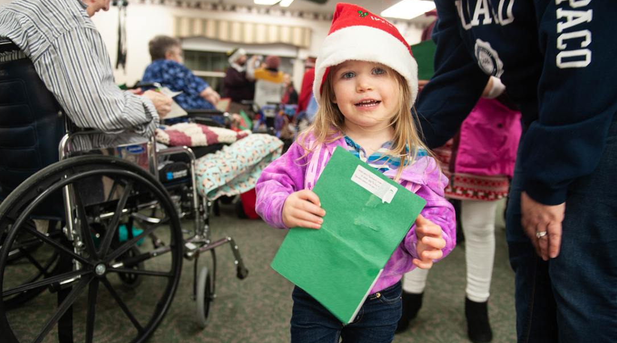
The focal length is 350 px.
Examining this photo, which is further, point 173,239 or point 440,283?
point 440,283

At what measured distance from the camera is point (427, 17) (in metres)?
1.44

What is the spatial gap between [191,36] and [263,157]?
530 cm

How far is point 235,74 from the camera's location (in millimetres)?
3893

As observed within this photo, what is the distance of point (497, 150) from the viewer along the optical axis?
3.85ft

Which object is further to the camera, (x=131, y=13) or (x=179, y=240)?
(x=131, y=13)

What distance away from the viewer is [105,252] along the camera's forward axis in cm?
94

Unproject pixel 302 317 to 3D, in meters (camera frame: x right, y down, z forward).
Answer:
(-0.01, 0.26, 0.62)

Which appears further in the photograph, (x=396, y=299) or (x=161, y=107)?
(x=161, y=107)

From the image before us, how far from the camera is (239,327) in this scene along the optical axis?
1245 millimetres

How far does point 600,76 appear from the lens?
0.46 meters

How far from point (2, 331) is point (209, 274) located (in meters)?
0.63

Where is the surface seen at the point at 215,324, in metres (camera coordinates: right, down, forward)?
(-0.33, 0.55, 1.26)

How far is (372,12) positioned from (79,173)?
29.8 inches

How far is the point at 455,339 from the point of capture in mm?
1250

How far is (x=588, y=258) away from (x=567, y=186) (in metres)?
0.11

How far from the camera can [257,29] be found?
6.01m

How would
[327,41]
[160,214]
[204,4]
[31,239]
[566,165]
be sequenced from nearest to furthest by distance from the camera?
[566,165] < [327,41] < [31,239] < [160,214] < [204,4]

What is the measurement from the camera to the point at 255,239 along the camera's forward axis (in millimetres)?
2031

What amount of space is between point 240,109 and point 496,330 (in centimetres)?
330

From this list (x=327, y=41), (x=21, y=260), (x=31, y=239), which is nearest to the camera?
(x=327, y=41)

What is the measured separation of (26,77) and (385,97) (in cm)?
83

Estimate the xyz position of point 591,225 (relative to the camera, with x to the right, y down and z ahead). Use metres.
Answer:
(0.42, 0.08, 0.54)
